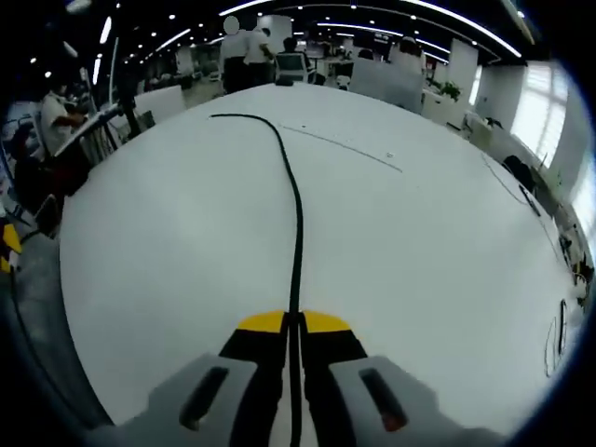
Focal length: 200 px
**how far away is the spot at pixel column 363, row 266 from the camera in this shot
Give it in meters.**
That's 0.201 m.

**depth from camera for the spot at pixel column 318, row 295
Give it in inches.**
I'd say 7.1 in.

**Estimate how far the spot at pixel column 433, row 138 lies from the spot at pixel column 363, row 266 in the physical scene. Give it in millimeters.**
Straight line: 576 mm.

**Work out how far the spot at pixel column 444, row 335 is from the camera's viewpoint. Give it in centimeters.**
Roughly 14.3 cm from the viewpoint.

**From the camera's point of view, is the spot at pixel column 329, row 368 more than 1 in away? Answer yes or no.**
Yes.

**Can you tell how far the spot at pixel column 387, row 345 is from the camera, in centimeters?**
Roughly 14.6 cm.

